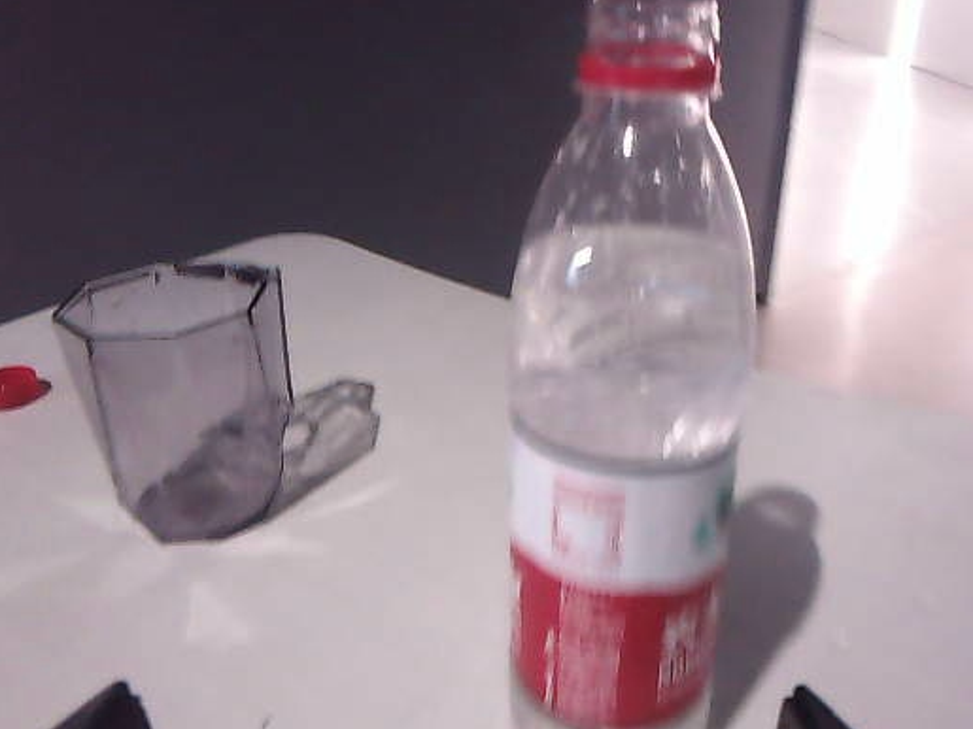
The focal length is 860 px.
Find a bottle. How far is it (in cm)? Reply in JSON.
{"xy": [633, 280], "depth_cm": 19.4}
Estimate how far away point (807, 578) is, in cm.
36.2
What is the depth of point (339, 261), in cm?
69.3
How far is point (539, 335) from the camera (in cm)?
20.6
